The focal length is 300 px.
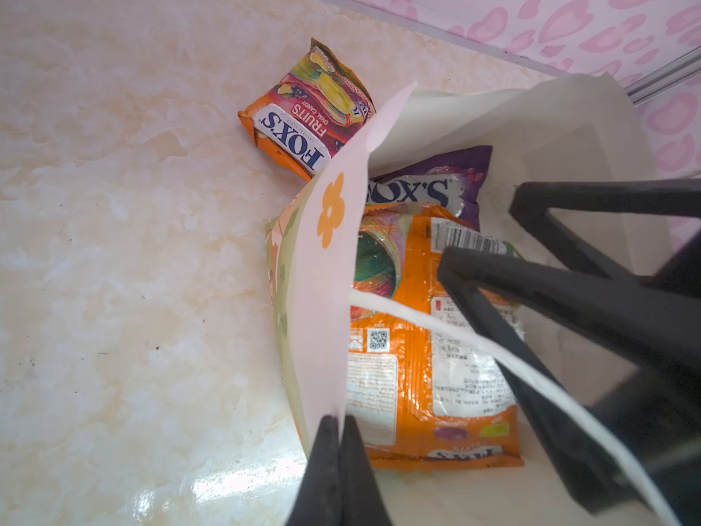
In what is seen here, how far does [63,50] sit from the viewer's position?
0.895 ft

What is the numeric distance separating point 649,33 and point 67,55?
830mm

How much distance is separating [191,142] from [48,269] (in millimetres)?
170

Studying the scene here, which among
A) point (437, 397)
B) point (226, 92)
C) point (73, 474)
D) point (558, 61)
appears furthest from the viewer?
point (558, 61)

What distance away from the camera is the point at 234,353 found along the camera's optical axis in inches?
11.92

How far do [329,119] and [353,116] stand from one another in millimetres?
29

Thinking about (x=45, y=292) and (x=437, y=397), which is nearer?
(x=437, y=397)

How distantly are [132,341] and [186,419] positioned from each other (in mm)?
87

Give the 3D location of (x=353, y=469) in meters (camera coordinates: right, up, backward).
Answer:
(0.001, -0.046, -0.071)

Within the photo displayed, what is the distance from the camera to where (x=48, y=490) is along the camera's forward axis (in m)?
0.24

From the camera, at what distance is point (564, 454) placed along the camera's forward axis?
0.293 ft

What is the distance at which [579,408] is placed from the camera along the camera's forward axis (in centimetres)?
8.4

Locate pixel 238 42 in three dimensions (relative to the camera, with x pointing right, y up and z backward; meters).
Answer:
(-0.130, 0.240, -0.338)

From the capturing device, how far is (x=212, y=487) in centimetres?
28.3

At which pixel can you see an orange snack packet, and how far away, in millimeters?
(418, 355), 150 millimeters

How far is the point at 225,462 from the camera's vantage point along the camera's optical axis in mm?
290

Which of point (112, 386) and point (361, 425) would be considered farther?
point (112, 386)

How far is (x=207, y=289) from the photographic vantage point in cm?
30.0
